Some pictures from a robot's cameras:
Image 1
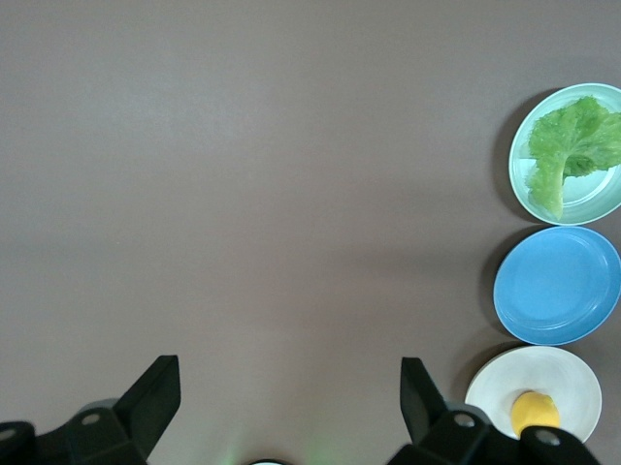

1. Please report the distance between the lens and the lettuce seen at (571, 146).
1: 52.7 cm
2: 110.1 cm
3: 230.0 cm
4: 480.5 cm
1: 52.7 cm
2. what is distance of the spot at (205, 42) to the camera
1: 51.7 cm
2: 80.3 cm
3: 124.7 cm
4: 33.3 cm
1: 51.7 cm
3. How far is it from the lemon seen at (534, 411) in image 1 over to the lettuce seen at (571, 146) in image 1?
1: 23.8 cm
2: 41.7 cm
2: 41.7 cm
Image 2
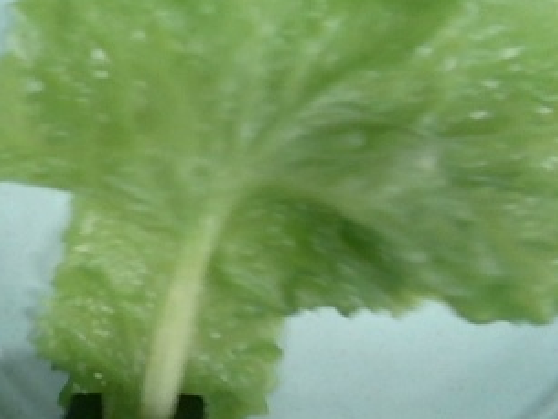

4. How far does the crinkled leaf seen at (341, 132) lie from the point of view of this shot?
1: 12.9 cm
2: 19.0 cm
1: 12.9 cm
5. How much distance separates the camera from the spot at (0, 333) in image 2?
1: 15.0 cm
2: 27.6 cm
1: 15.0 cm
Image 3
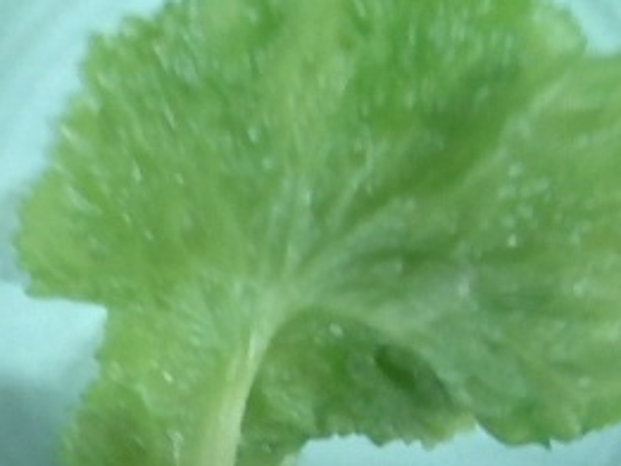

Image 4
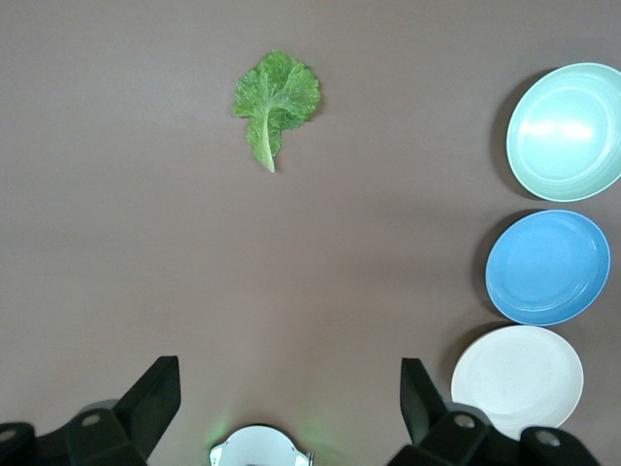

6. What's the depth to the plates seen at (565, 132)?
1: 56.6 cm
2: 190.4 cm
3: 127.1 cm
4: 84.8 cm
1: 56.6 cm
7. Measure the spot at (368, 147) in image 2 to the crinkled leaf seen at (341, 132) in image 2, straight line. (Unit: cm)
0.5 cm
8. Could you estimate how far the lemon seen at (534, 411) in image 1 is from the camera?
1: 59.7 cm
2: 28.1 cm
1: 59.7 cm
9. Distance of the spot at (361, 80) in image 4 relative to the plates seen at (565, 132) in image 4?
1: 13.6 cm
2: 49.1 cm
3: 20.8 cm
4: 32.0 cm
4: 32.0 cm
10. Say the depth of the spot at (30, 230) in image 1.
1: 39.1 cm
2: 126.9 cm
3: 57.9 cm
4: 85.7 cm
3: 57.9 cm
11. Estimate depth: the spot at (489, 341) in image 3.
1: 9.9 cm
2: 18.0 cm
2: 18.0 cm
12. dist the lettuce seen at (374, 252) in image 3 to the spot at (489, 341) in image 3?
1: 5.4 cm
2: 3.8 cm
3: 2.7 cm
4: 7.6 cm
3: 2.7 cm
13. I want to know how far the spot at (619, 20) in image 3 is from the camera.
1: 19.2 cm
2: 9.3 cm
1: 19.2 cm
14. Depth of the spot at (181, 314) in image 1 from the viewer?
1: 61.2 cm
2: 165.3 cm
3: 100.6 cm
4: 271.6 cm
1: 61.2 cm
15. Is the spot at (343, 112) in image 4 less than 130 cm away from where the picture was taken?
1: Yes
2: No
1: Yes
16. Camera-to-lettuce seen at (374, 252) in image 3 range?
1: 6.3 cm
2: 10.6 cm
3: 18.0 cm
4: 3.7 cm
3: 18.0 cm
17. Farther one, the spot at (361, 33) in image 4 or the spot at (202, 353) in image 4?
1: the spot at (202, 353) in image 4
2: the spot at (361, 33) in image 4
1: the spot at (202, 353) in image 4
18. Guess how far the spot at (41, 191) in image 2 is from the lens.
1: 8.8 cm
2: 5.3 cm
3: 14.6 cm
3: 14.6 cm
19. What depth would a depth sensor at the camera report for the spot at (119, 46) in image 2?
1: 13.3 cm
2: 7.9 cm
1: 13.3 cm
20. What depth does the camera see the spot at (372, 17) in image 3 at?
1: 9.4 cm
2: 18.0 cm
2: 18.0 cm
